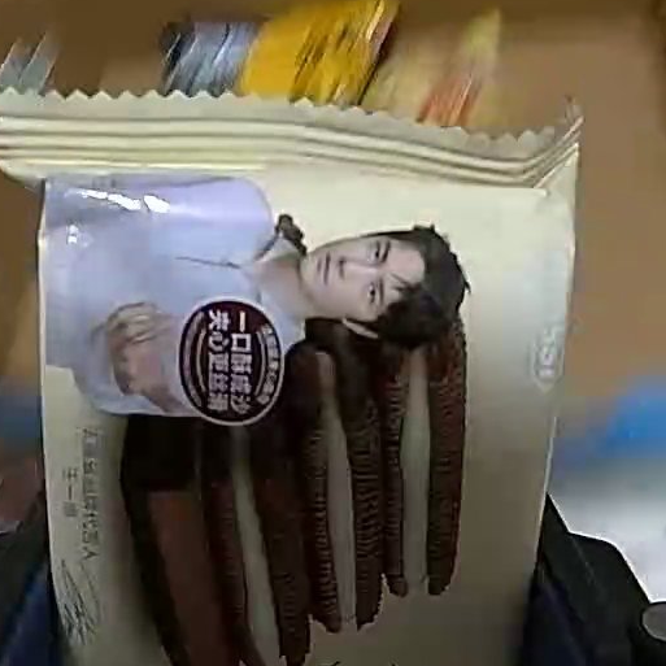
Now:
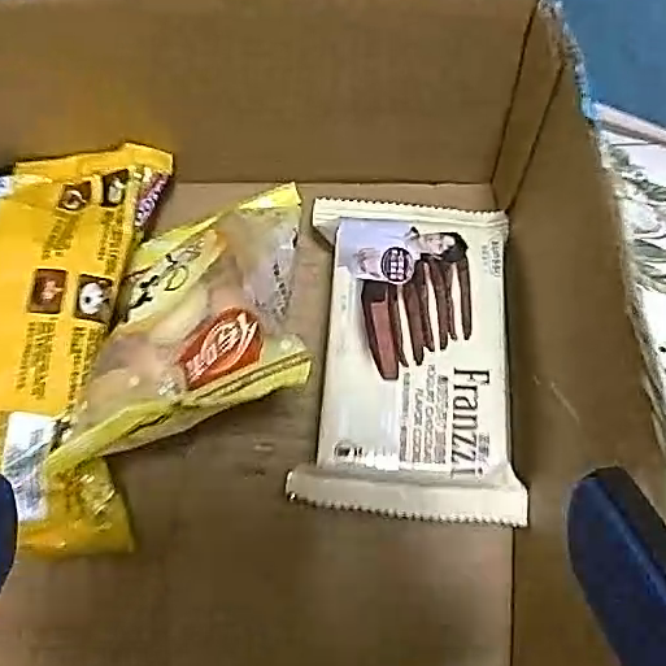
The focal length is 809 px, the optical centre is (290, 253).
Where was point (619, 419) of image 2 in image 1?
out of view
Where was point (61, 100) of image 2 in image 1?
out of view
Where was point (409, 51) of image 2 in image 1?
out of view
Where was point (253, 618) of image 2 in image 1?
hidden
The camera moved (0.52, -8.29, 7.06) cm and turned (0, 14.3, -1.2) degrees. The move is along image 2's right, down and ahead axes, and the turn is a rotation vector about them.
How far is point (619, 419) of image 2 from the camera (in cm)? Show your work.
Match in image 1: out of view, so can't triangulate
Depth ≈ 19.2 cm
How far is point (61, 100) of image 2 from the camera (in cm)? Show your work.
Match in image 1: out of view, so can't triangulate
Depth ≈ 29.9 cm
